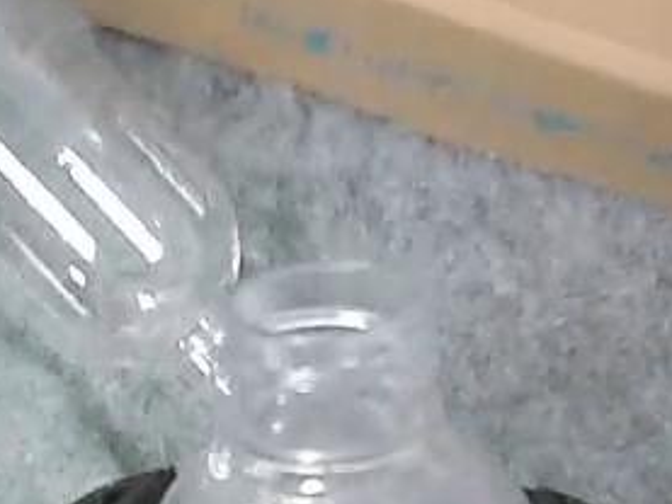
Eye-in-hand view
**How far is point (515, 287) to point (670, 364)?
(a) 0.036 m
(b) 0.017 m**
(a)

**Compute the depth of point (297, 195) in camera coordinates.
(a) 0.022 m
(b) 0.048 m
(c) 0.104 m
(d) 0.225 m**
(d)

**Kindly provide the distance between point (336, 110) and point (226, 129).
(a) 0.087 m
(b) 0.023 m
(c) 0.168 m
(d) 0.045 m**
(b)

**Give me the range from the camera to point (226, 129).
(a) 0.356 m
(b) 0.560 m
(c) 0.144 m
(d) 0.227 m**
(d)

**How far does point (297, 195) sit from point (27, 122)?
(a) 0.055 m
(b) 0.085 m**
(a)

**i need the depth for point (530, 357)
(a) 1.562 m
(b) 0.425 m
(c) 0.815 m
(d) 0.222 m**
(d)

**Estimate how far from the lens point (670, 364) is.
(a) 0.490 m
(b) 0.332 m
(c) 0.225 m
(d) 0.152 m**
(c)

